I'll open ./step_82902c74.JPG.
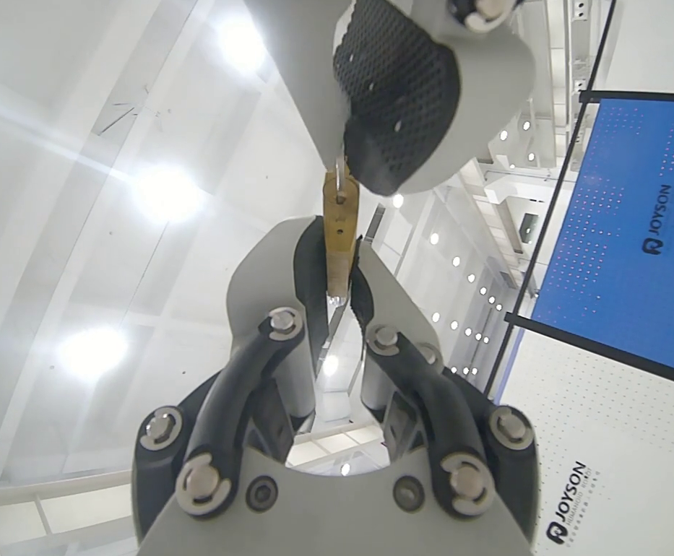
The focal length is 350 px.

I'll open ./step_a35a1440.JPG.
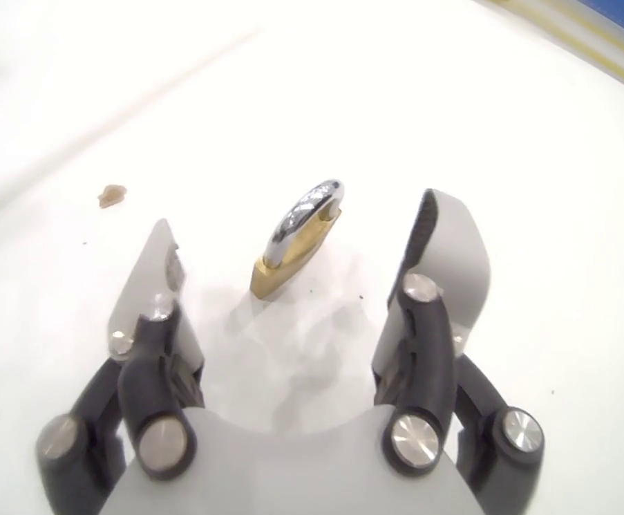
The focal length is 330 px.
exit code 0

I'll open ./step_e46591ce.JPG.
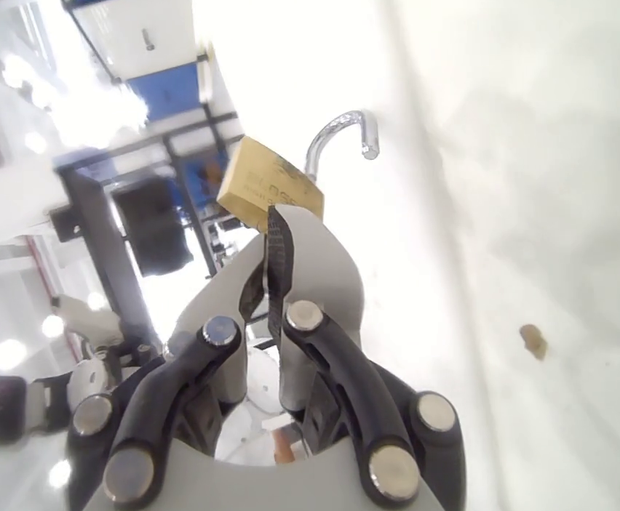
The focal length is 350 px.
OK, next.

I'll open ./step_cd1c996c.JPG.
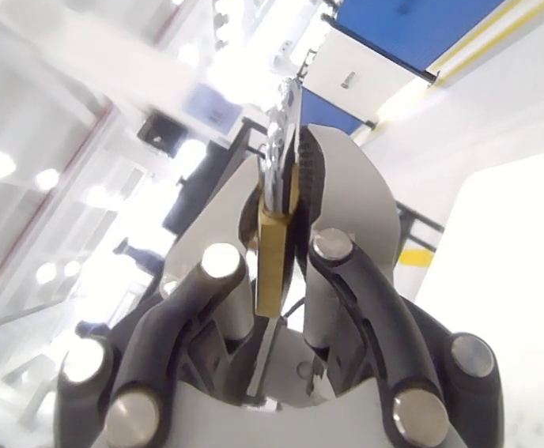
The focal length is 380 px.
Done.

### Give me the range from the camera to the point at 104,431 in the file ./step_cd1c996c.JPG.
approximately 0.08 metres

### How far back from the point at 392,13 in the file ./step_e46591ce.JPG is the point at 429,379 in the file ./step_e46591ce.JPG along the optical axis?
approximately 0.05 metres

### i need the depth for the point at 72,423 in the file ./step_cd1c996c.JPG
approximately 0.08 metres

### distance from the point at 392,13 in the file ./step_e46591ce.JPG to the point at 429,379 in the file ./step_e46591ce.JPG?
approximately 0.25 metres

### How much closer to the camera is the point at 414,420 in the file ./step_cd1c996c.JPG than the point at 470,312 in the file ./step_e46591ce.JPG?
0.15 metres

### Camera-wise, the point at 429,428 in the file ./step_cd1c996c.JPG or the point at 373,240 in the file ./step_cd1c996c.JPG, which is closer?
the point at 429,428 in the file ./step_cd1c996c.JPG

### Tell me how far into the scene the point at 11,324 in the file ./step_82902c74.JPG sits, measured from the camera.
approximately 6.02 metres

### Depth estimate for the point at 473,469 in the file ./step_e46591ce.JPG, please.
approximately 0.25 metres

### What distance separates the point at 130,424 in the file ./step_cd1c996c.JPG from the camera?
approximately 0.08 metres

